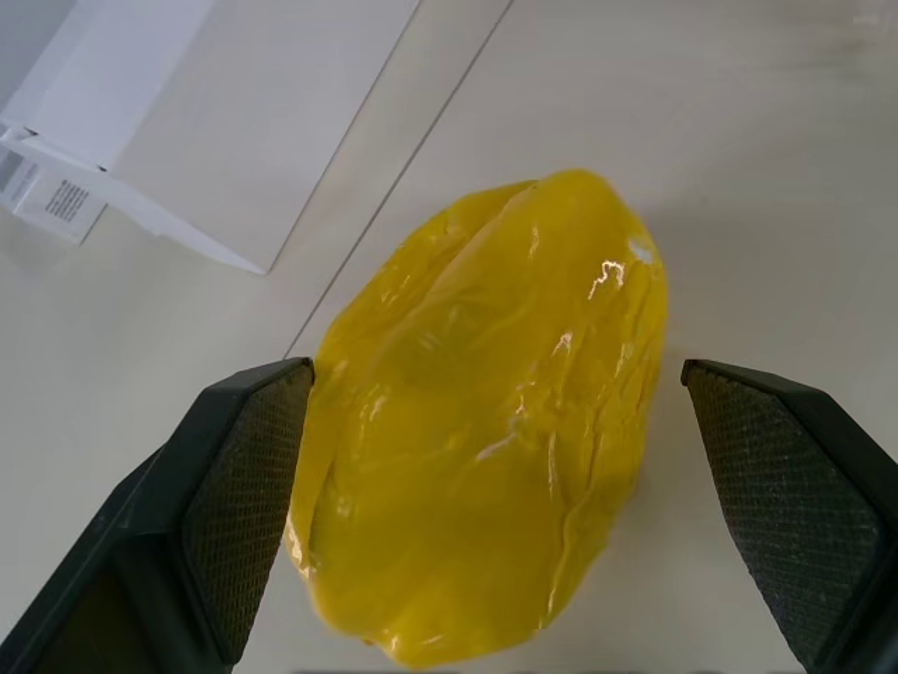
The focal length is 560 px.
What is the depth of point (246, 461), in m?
0.072
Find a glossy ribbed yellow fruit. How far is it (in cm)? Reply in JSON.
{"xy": [483, 423], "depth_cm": 8.5}
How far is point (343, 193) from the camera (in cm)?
21.1
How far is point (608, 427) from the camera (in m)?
0.089
